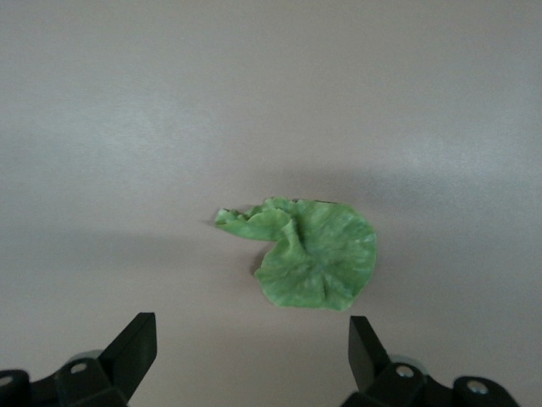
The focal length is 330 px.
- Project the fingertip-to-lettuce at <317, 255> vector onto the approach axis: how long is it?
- ~14.0 cm
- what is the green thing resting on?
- a plain greyish surface
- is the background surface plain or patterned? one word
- plain
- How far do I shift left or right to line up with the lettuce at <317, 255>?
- right: 5.0 cm
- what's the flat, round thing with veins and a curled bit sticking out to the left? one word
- leaf
